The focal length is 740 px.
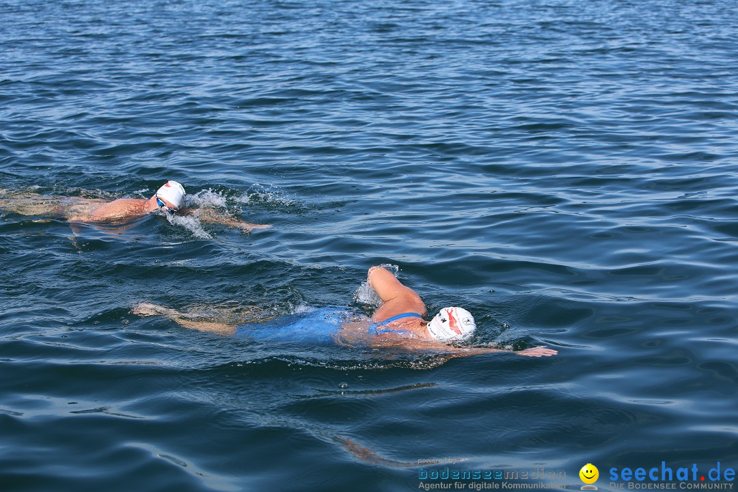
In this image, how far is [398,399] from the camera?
5.99 meters

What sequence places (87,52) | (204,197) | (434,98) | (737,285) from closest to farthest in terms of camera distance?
(737,285)
(204,197)
(434,98)
(87,52)

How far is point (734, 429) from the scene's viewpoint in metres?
5.50

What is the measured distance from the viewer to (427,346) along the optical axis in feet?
22.2

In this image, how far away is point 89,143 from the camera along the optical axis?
13359 millimetres

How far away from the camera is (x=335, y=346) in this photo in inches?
273

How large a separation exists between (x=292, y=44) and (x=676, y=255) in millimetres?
15090

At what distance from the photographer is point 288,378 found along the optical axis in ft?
20.6

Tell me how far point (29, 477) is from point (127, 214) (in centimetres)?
540

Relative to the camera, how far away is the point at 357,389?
6.14 metres

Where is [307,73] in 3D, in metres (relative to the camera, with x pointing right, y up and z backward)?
(-1.49, 4.21, -18.03)

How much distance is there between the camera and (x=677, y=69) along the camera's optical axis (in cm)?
1759

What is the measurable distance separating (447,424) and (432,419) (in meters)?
0.12

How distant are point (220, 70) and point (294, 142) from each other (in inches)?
251

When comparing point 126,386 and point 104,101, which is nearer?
point 126,386

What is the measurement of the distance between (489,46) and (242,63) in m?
6.86

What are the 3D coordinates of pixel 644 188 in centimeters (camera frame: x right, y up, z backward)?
(394, 82, -1057)

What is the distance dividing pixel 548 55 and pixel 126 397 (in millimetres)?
16204

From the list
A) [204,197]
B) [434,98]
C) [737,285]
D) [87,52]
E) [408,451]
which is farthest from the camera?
[87,52]

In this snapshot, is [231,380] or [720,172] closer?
[231,380]

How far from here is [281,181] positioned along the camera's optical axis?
11438mm

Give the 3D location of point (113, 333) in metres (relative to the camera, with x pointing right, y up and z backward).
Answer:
(-2.41, -0.83, -6.98)
